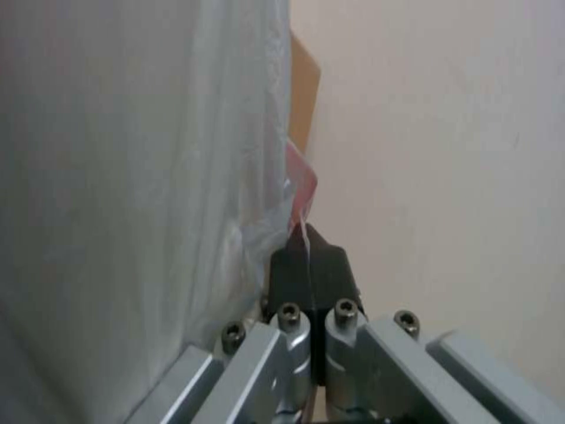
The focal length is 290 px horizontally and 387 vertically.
Prompt: Find the distance between the point at 308,94 and the camera.
(A) 2.8 in
(B) 18.9 in
(C) 10.0 in
(D) 5.3 in
Response: (B) 18.9 in

Prompt: The point at 472,197 closer than 50 in to the lens?
(A) Yes
(B) No
Response: (A) Yes

Prompt: Please report the distance between the lens and the point at 395,249.
(A) 23.3 in
(B) 34.4 in
(C) 15.8 in
Response: (A) 23.3 in

Prompt: distance from camera to the point at 402,26?
(A) 19.8 in
(B) 9.8 in
(C) 2.4 in
(D) 4.8 in
Response: (A) 19.8 in

